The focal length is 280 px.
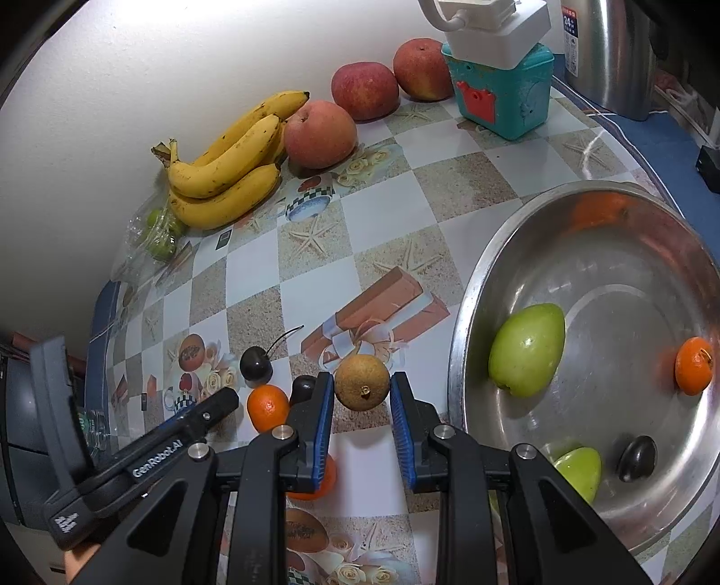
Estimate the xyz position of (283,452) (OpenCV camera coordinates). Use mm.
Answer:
(-22, 42, 72)

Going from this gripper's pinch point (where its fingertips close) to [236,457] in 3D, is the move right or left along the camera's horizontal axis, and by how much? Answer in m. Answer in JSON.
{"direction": "left", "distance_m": 0.040}

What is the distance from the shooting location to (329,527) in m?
0.15

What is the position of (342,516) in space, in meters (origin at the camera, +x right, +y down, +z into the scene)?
(-0.011, 0.141, 0.149)

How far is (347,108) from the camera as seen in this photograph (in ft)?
0.80

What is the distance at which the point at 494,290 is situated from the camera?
0.14m

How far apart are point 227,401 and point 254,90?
0.37 meters

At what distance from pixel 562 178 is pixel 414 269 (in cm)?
14.9

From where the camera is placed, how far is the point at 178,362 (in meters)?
0.26

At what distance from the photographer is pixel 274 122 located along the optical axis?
228 millimetres

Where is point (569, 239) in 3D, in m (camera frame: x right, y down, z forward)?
(0.137, -0.046, 0.137)

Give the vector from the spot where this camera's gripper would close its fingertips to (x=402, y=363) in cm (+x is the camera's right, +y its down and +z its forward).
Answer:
(2.6, -0.3, 4.0)

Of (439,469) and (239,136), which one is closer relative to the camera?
(439,469)

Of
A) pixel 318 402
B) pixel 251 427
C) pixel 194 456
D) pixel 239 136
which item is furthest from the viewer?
pixel 239 136

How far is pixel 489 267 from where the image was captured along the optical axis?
133mm

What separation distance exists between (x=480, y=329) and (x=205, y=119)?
0.42 m

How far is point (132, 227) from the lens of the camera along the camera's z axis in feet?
1.22

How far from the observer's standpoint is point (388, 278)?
190 mm

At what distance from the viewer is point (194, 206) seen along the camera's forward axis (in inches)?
10.93

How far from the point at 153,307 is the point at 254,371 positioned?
253 mm

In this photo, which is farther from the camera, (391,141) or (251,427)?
(391,141)

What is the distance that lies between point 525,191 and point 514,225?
6.6cm

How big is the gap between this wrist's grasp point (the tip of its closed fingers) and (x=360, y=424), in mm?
53

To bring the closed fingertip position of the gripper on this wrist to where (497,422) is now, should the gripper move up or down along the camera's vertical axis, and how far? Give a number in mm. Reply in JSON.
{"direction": "down", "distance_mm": 26}

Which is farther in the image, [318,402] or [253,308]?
[253,308]

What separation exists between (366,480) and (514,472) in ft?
0.39

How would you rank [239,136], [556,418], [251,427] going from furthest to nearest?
[239,136] → [251,427] → [556,418]
